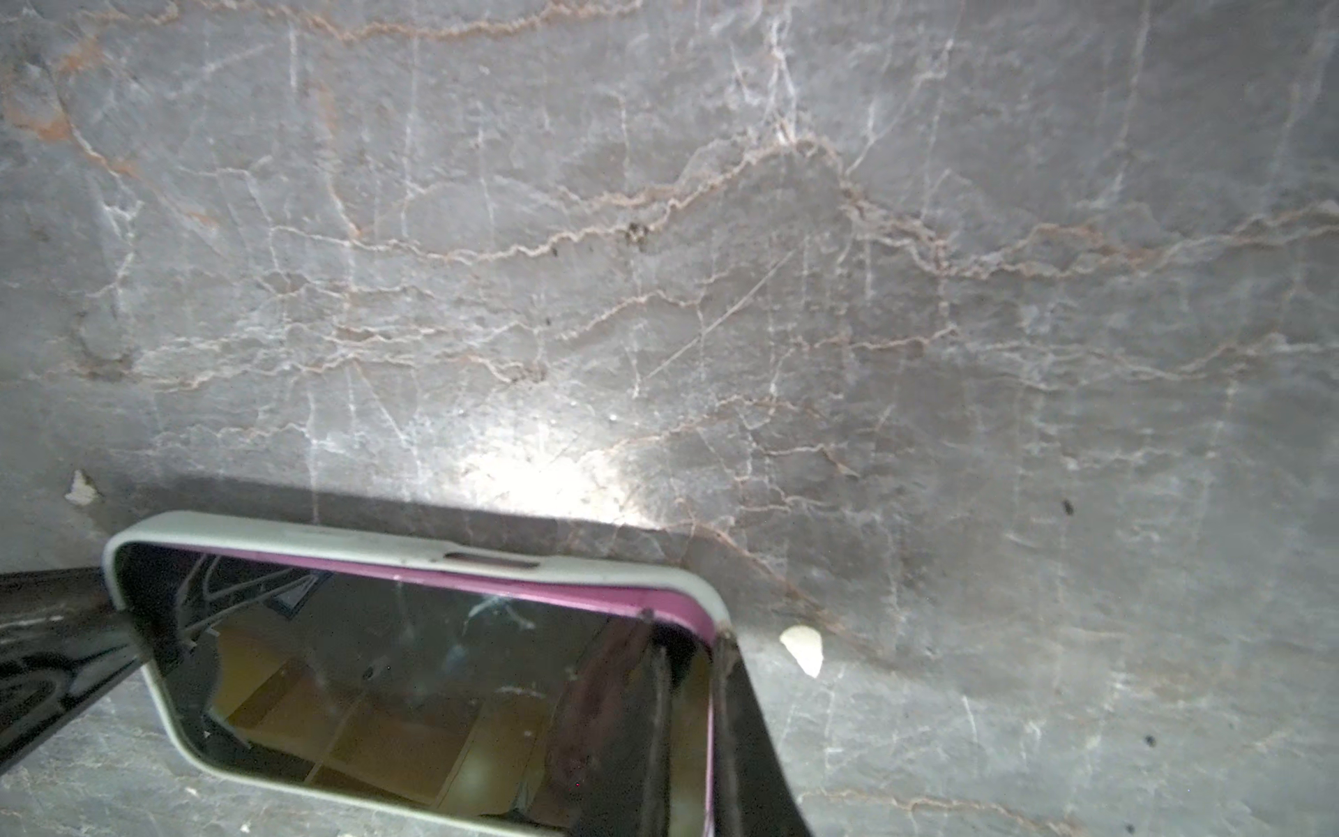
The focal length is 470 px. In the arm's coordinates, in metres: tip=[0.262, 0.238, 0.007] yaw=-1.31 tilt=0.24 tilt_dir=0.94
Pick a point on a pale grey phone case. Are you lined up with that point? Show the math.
Pale grey phone case: pixel (363, 539)
Going straight down, the gripper lands at: (685, 654)
Gap right in the picture ~ -0.078 m
Gap up in the picture ~ 0.016 m
Picture right, in the arm's axes = (cos(yaw), sin(yaw)) = (cos(-1.31), sin(-1.31)) = (0.258, -0.966)
Picture up, in the arm's axes = (-sin(yaw), cos(yaw)) = (0.966, 0.258)
Move = gap right * picture right + gap up * picture up = -0.078 * (0.258, -0.966) + 0.016 * (0.966, 0.258) = (-0.005, 0.079) m
Target = tip + move = (0.262, 0.238) + (-0.005, 0.079) = (0.257, 0.317) m
Length of the move = sqrt((-0.005)**2 + 0.079**2) = 0.079 m
Lined up (within 0.02 m)? 0.079 >= 0.02, so no
